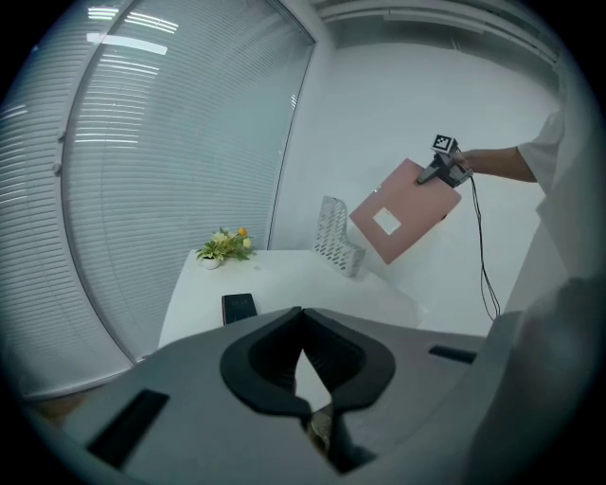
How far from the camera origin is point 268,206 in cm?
94.5

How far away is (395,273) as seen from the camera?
32.87 inches

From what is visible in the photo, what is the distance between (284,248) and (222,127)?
3.007 feet

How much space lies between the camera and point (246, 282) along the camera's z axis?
41.6cm

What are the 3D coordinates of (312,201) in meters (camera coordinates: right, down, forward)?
(0.077, -0.322, 1.137)

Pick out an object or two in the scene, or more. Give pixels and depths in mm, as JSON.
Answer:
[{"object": "folder", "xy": [402, 211], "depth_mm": 414}, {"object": "file holder", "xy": [338, 247], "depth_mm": 630}]

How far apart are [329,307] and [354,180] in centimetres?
86.0

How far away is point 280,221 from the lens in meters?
1.047

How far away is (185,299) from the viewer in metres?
0.281

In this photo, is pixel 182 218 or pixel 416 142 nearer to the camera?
pixel 182 218

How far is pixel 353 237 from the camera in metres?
0.982

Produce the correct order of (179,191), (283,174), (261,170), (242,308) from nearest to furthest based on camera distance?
(242,308) → (179,191) → (261,170) → (283,174)

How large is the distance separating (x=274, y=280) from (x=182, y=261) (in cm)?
52.2

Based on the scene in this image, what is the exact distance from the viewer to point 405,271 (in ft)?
2.606

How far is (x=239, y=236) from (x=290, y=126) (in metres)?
0.841

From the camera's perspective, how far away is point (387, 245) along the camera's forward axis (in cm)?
44.3

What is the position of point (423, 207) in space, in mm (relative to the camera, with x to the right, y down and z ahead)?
(381, -104, 368)

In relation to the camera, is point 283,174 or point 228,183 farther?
point 283,174
